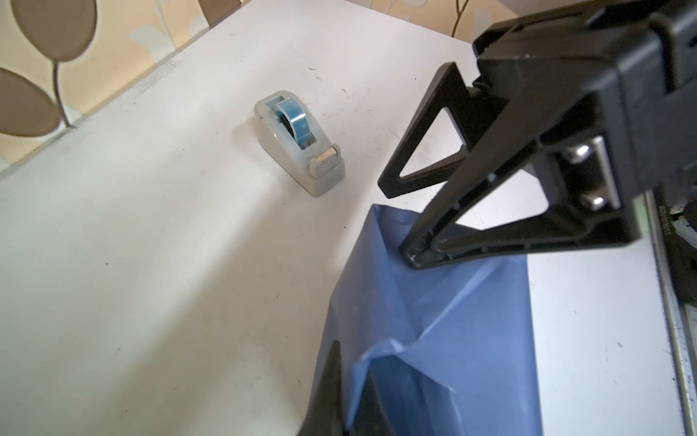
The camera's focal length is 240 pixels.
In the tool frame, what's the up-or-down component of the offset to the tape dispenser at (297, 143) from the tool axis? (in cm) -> Up by 3.4 cm.
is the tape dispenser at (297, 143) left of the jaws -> Yes.
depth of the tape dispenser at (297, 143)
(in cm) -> 27.0 cm.
